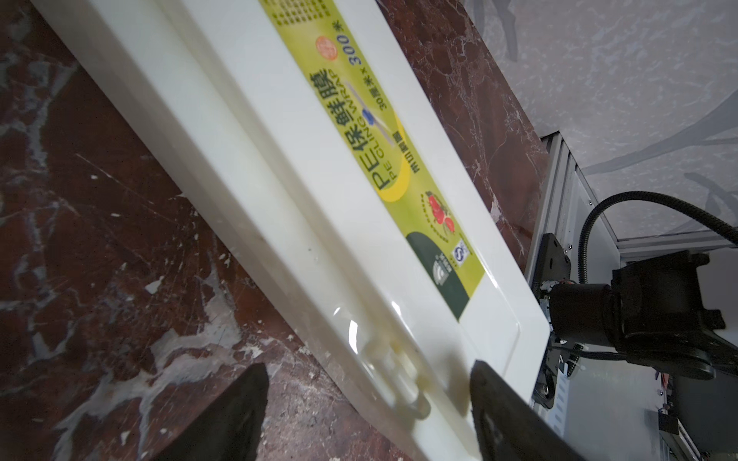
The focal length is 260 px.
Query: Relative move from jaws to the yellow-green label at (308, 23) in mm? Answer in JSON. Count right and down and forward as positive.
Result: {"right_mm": -21, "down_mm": -108, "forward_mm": 53}
